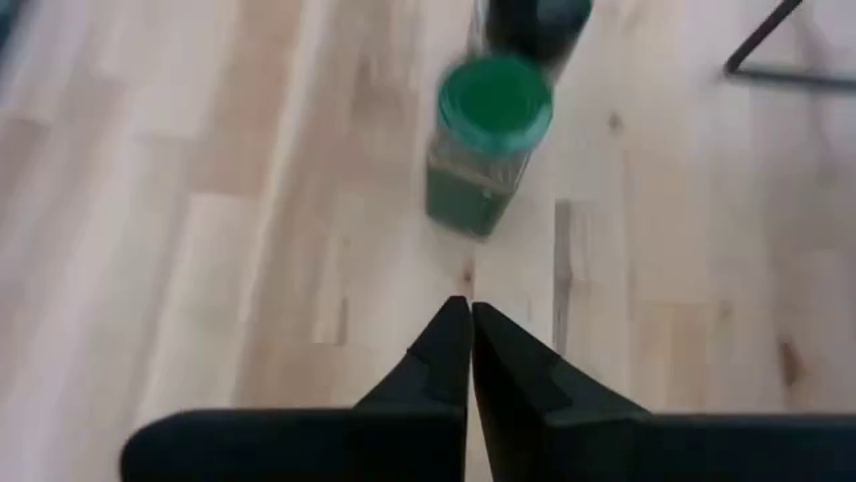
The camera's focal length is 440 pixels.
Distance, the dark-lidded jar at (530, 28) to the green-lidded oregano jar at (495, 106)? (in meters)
It's about 0.041 m.
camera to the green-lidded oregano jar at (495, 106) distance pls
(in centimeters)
Roughly 16.3 cm from the viewpoint.
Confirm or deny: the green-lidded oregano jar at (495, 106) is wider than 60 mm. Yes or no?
No
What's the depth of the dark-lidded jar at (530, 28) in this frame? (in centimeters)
It's about 17.5 cm away.
